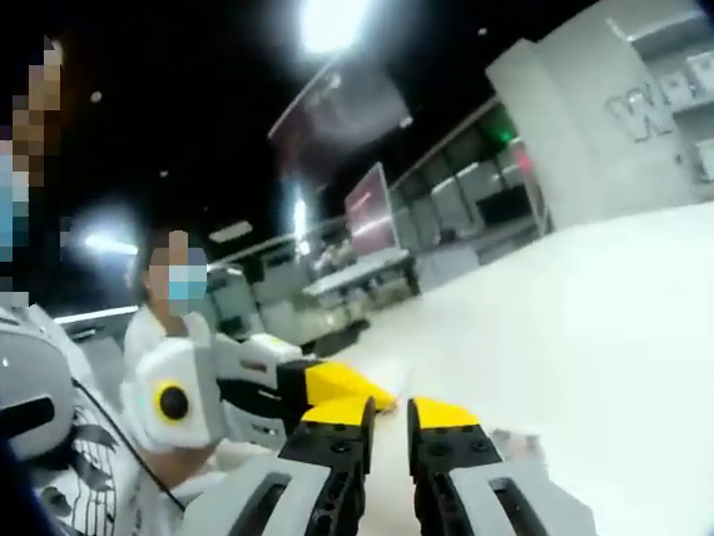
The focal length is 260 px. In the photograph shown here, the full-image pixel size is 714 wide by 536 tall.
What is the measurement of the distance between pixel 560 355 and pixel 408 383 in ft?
0.61

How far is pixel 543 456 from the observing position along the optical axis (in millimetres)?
112

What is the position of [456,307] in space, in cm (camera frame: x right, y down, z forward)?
(20.9, 8.3, 52.8)

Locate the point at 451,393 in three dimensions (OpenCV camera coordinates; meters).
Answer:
(0.098, 0.134, 0.246)

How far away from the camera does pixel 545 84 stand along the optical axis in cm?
173.3

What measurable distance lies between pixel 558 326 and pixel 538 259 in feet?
1.37

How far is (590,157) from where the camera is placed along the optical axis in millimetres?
1655

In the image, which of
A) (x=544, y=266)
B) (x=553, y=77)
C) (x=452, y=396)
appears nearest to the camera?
(x=452, y=396)

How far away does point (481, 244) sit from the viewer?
6.957 feet

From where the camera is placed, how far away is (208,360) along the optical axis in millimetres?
141

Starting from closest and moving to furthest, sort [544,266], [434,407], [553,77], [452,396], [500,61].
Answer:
[434,407] → [452,396] → [544,266] → [553,77] → [500,61]

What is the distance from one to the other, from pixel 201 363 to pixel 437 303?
1.823 ft

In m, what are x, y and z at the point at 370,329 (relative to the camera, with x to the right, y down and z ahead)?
(0.030, 0.147, 0.617)

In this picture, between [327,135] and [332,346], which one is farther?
[327,135]

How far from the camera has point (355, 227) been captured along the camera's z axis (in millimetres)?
899

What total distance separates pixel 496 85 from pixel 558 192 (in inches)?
54.62

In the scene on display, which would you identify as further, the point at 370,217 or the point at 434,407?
the point at 370,217

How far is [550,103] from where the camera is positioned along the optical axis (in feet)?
5.86

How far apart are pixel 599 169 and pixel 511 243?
49.78 inches

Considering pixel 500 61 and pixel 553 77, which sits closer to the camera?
pixel 553 77

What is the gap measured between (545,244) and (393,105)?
2.171 feet

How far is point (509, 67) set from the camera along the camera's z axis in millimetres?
1943

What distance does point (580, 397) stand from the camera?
0.457 feet
